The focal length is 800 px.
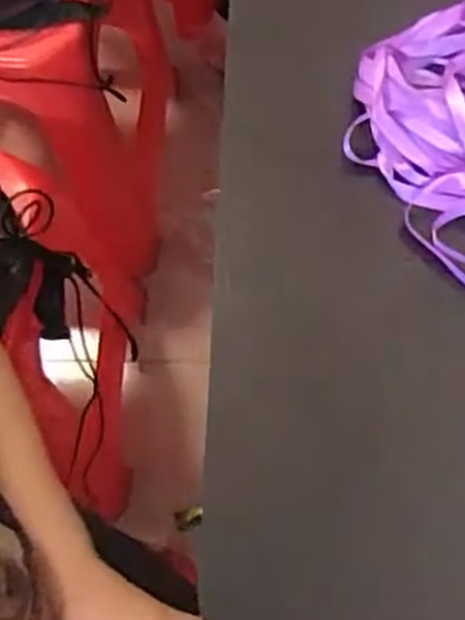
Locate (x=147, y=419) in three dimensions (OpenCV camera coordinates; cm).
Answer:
(-13.2, 16.6, 126.4)

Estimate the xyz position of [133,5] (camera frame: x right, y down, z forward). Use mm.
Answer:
(-172, -529, 1353)

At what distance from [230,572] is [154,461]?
33.85 inches

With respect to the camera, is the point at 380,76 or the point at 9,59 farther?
the point at 9,59

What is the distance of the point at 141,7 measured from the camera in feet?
4.474

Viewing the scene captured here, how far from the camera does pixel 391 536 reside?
0.409 m

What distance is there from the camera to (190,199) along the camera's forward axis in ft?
4.232

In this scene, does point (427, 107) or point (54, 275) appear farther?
point (54, 275)

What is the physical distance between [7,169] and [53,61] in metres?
0.170

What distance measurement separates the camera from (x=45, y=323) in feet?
2.697

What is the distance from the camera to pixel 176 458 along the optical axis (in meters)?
1.259

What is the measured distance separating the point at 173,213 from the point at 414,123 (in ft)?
2.794

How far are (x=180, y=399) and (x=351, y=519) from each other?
0.847m

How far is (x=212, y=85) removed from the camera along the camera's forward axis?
1461mm

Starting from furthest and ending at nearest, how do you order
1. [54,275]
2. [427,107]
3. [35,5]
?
[35,5] → [54,275] → [427,107]

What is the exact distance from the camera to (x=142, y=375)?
125.9 centimetres

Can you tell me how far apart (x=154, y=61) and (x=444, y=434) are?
3.832 ft

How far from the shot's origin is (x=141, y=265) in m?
1.259

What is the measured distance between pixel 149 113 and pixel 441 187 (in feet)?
3.679

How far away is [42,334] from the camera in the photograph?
0.827 metres

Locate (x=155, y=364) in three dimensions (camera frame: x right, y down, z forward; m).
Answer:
(-0.119, 0.082, 1.257)

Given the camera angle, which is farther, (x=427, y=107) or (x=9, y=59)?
(x=9, y=59)

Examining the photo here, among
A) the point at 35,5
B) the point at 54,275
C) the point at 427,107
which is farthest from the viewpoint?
the point at 35,5
